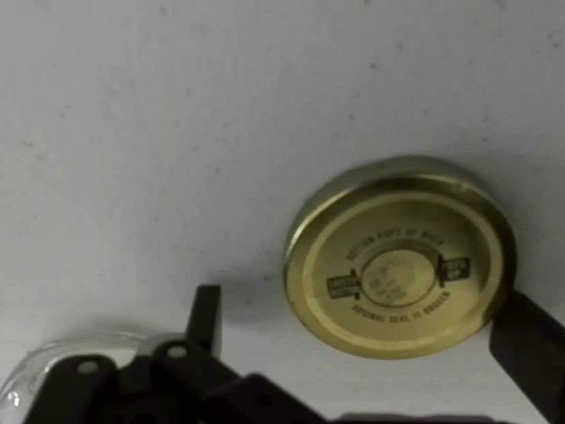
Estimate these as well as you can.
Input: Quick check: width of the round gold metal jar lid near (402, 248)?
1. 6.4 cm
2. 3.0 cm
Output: 1
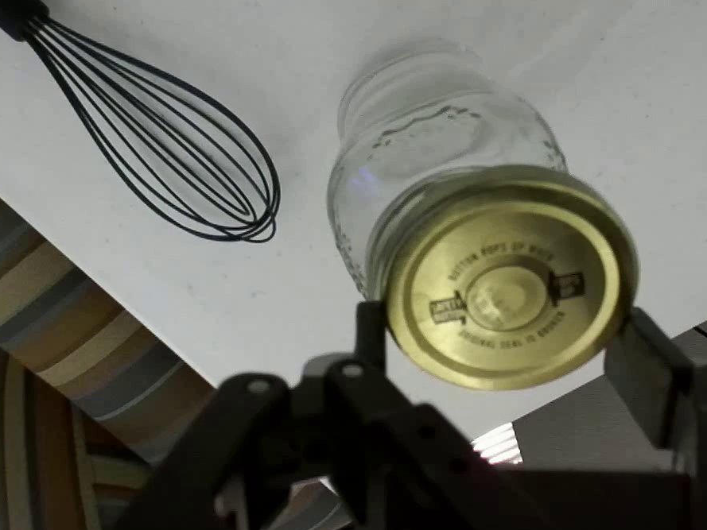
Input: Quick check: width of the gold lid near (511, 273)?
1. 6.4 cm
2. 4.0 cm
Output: 1
